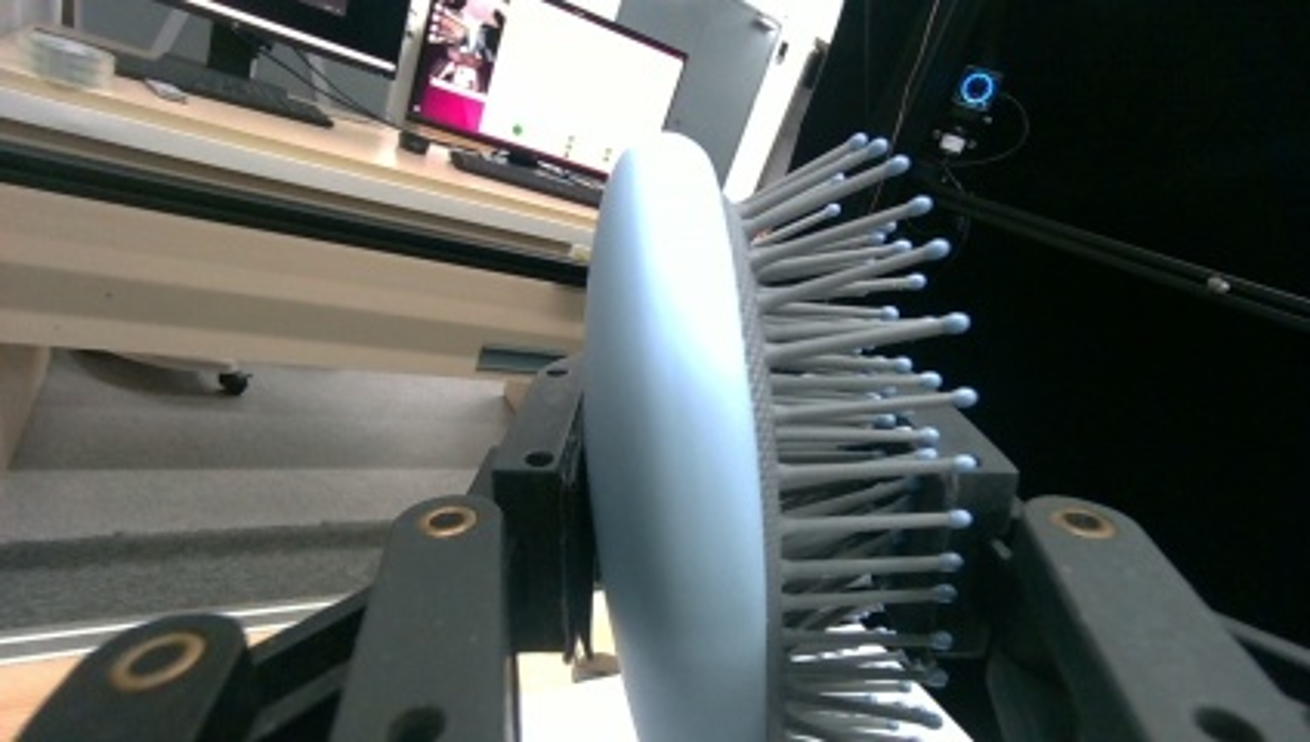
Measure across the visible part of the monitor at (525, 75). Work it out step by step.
Physical size ≈ 60.2 cm
Endpoints: (423, 45), (666, 117)
Size in pixels = √((666 - 423)² + (117 - 45)²) = 253 px
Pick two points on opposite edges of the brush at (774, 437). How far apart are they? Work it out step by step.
Physical size ≈ 4.4 cm
Endpoints: (585, 437), (937, 437)
Size in pixels = 937 - 585 = 352 px
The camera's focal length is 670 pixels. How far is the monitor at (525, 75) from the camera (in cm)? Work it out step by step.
Distance = focal length × physical size / size in pixels = 670 × 60.2 / 253 = 159.4 cm
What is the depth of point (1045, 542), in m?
0.069
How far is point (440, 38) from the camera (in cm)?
145.1
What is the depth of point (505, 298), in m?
1.444
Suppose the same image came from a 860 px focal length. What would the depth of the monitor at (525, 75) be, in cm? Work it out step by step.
Distance = focal length × physical size / size in pixels = 860 × 60.2 / 253 = 204.6 cm
